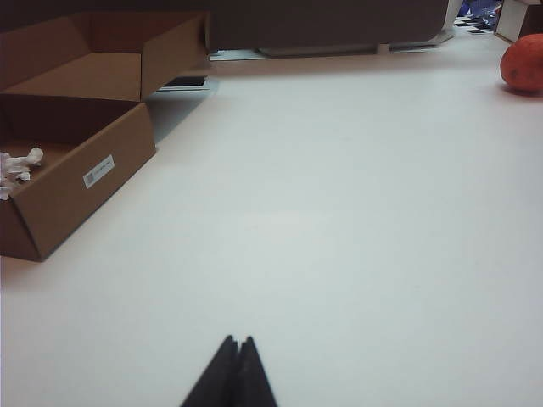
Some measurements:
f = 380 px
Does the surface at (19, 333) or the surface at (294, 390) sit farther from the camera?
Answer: the surface at (19, 333)
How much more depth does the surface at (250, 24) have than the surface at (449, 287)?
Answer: 41.7cm
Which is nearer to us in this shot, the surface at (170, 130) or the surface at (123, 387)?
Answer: the surface at (123, 387)
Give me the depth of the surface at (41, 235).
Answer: 29.7cm
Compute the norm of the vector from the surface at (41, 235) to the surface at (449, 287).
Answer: 30.4cm
